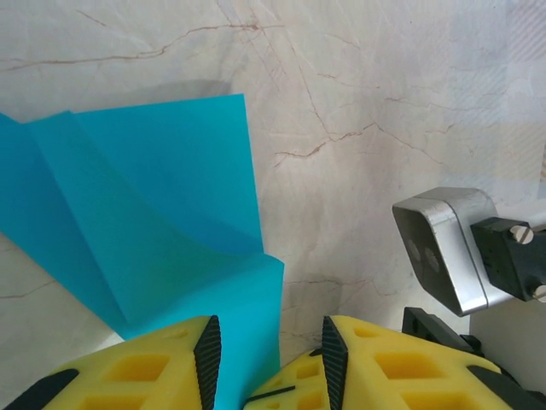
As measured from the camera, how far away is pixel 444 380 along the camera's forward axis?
5.8 centimetres

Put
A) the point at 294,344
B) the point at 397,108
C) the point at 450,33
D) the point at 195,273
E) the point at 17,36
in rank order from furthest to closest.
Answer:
the point at 450,33
the point at 397,108
the point at 294,344
the point at 195,273
the point at 17,36

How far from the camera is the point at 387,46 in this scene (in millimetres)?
169

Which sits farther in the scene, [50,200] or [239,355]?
[239,355]

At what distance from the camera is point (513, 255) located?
10.0 centimetres

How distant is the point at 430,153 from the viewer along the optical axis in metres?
0.217

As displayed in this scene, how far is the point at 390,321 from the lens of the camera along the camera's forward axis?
0.213 metres

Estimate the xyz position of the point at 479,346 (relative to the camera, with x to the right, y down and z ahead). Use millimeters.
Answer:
(92, 61, 144)

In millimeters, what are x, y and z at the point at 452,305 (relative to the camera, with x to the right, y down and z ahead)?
(68, 36, 122)

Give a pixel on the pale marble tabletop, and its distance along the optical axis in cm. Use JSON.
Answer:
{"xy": [384, 102], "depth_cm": 17.4}

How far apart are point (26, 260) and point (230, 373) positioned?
0.082 m

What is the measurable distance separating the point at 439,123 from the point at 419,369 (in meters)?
0.194

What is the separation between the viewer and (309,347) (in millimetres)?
161

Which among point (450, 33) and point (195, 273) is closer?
point (195, 273)

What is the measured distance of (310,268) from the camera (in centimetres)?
15.3

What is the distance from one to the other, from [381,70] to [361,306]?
12.6cm

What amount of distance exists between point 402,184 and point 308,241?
0.275 feet

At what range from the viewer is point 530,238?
9.9cm
